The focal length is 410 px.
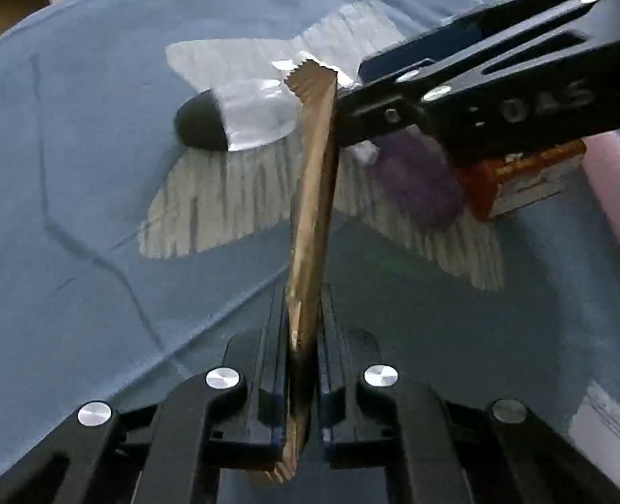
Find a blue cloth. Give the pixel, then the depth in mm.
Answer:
(11, 253), 139 mm

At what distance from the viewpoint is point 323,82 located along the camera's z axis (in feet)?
0.36

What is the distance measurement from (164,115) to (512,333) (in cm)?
18.1

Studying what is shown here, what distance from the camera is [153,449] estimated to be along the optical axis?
61 millimetres

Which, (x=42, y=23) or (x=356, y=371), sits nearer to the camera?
(x=356, y=371)

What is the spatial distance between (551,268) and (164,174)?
0.17 meters

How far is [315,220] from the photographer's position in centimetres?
10.1

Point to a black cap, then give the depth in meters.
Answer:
(203, 121), 0.168 meters

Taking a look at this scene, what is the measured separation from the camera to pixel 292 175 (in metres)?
0.17

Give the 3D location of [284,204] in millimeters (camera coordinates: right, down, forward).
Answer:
(-10, -19, 167)

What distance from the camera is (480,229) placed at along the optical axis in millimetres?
162

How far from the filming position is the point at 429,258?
0.509 feet

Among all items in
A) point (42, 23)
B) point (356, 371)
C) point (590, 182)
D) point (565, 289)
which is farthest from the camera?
point (42, 23)

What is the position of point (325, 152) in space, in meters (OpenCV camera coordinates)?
(0.004, -0.026, 0.106)

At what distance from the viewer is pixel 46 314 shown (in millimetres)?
131

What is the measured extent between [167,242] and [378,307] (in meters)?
0.08

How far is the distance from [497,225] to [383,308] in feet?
0.21

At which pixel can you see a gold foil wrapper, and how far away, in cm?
(311, 220), 10.1 cm

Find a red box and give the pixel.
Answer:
(525,180)

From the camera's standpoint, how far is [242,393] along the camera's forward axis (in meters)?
0.08

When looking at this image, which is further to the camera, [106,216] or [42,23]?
[42,23]
